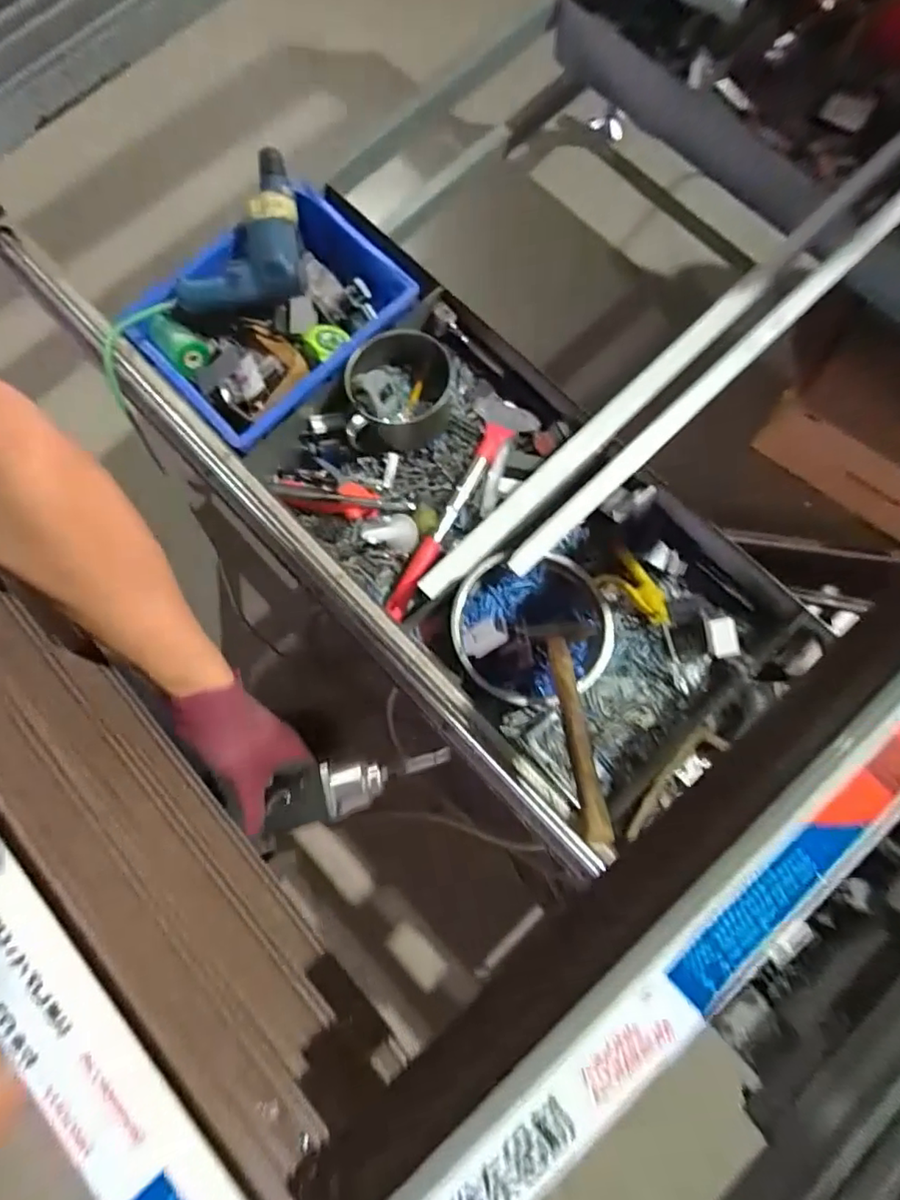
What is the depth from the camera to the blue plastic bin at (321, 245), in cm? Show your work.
Edge pixels: (179, 395), (361, 233)
Actual size parallel to the image plane ≈ 34.7 cm
Size in pixels = √((361 - 179)² + (395 - 233)²) = 244 px
Focal length ≈ 580 px
Depth = focal length × actual size / size in pixels = 580 × 34.7 / 244 = 82.5 cm
